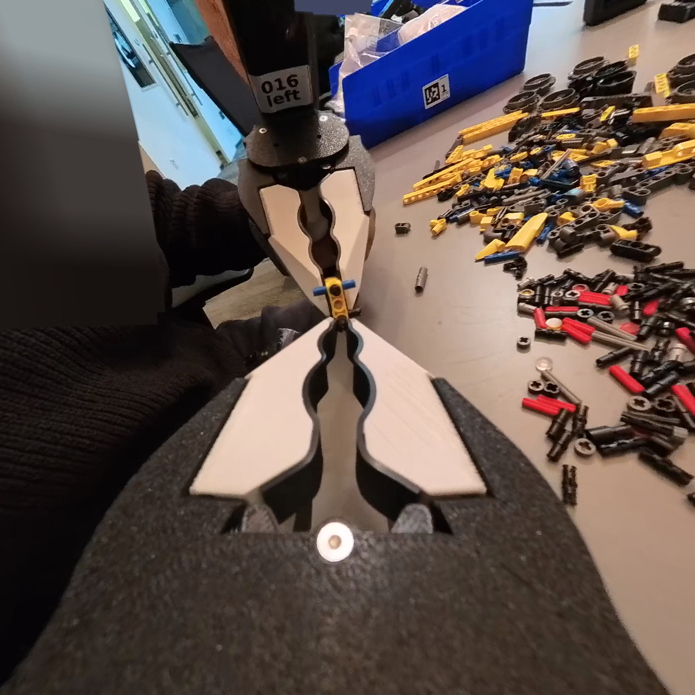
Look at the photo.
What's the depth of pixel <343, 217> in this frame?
18.9 cm

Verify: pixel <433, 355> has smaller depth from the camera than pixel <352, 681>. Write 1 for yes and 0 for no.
0

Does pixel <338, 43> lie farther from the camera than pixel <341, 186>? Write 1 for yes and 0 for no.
1

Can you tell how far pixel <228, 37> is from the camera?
144.6 cm

